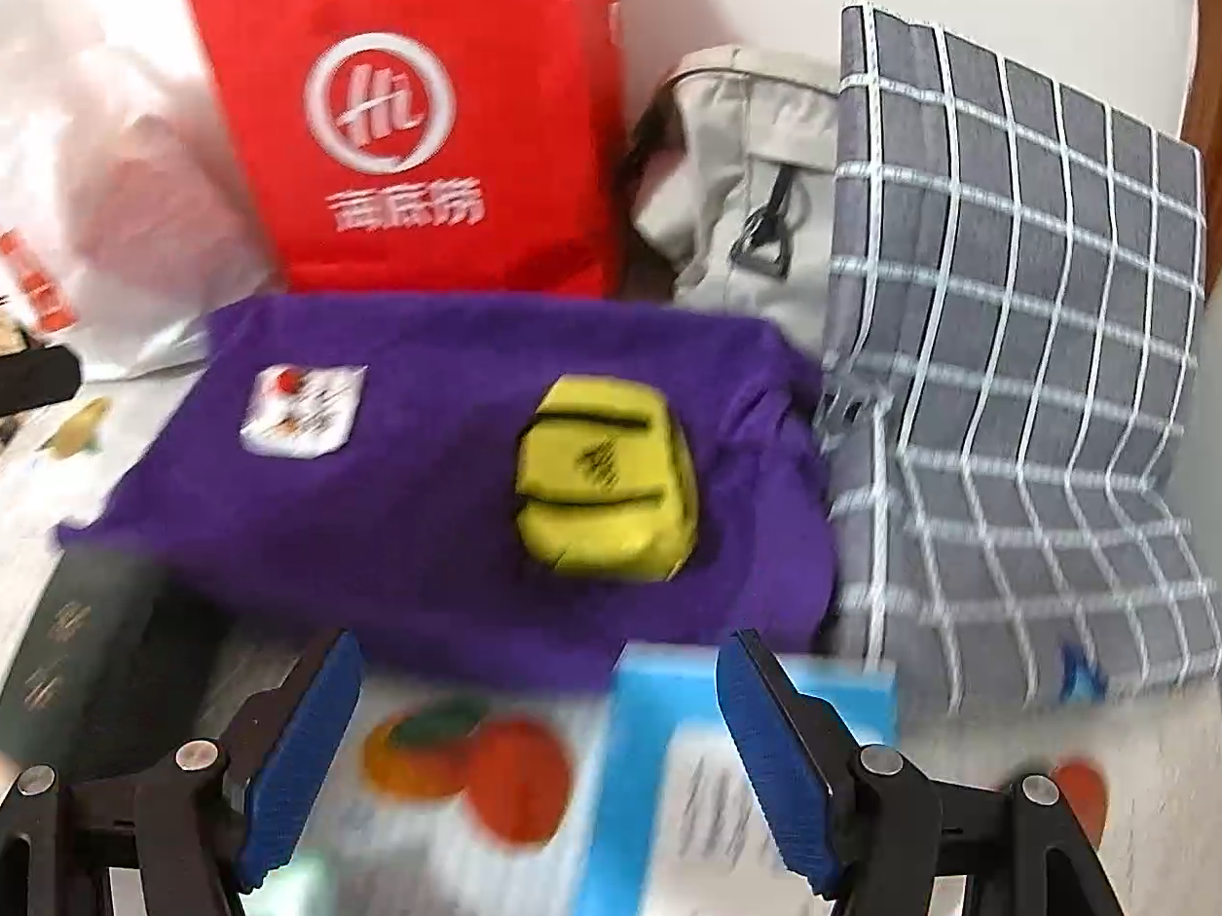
With respect to the grey checked cushion at 1016,259, the yellow pouch is positioned to the left in the frame.
Looking at the image, the yellow pouch is positioned relative to the grey checked cushion at 1016,259 in this vertical direction: down.
